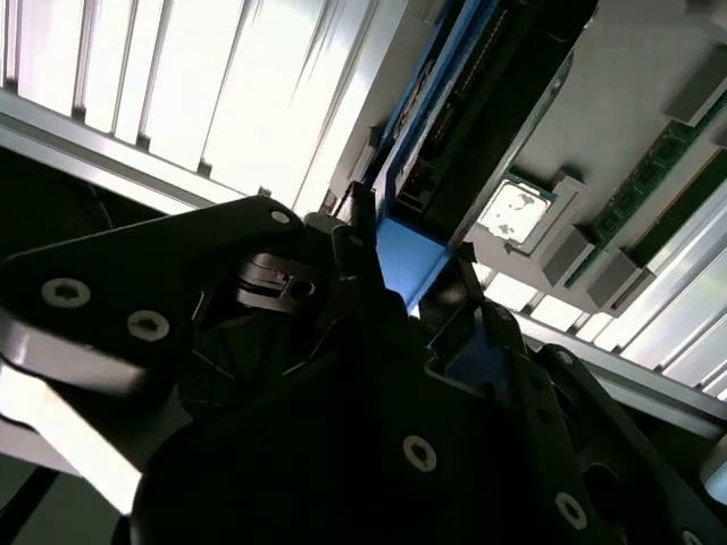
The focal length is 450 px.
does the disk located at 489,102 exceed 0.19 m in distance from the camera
no
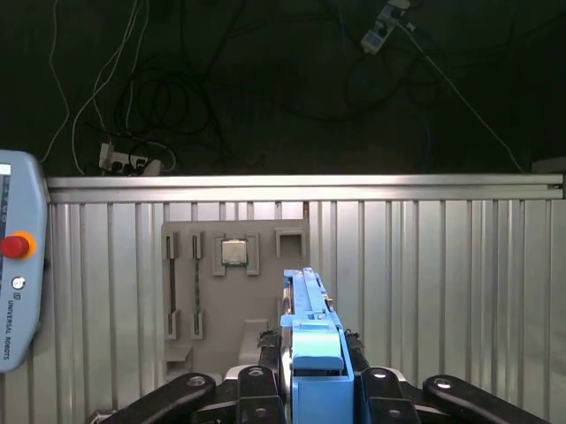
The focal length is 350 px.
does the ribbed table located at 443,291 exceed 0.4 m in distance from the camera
yes
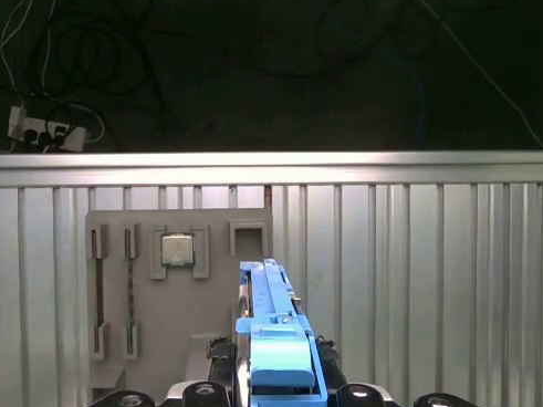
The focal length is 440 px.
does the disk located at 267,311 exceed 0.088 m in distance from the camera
yes
